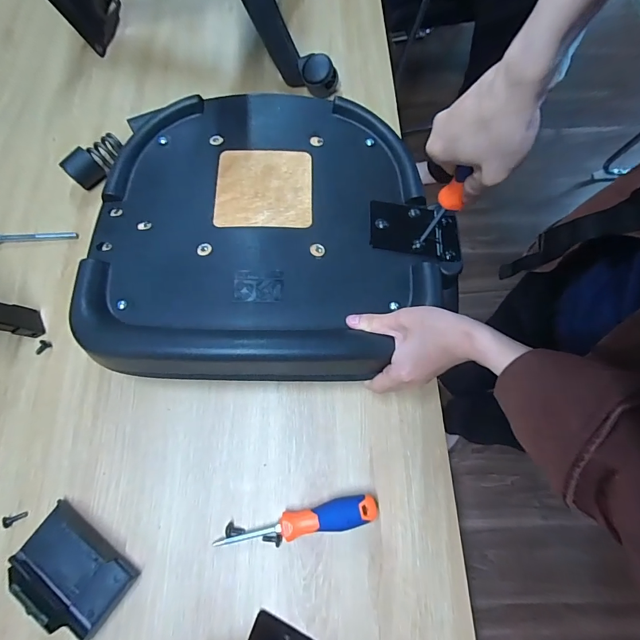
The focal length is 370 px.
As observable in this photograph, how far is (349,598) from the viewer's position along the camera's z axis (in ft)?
1.355

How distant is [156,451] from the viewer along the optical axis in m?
0.453

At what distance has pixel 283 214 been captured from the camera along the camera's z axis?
47.7 centimetres

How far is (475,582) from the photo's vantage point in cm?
108.0

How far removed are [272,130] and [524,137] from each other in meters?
0.351

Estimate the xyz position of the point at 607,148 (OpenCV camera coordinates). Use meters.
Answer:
(1.227, -0.736, 1.632)

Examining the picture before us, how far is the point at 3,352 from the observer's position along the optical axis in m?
0.490

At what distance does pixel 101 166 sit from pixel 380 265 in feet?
1.551

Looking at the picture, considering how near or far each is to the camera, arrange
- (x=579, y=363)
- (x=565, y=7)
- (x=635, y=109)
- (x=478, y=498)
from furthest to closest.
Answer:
(x=635, y=109) → (x=478, y=498) → (x=579, y=363) → (x=565, y=7)

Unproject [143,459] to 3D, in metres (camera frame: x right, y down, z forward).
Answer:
(-0.216, 0.169, 0.449)

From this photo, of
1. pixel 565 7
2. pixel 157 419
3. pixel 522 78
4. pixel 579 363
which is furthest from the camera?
pixel 157 419

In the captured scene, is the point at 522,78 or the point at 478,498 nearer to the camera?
the point at 522,78

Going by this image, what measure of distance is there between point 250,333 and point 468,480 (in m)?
1.067

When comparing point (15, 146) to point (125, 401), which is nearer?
point (125, 401)

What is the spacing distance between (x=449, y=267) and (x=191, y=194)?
14.15 inches

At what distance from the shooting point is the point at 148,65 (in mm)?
686

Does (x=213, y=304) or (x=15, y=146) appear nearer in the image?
(x=213, y=304)

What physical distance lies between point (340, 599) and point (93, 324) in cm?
40.6

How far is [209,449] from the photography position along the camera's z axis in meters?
0.456

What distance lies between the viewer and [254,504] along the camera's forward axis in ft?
1.441

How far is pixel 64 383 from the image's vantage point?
1.572 feet

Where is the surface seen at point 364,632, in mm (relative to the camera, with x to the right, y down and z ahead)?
(47, 333, 404)

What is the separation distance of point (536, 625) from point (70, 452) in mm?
1293
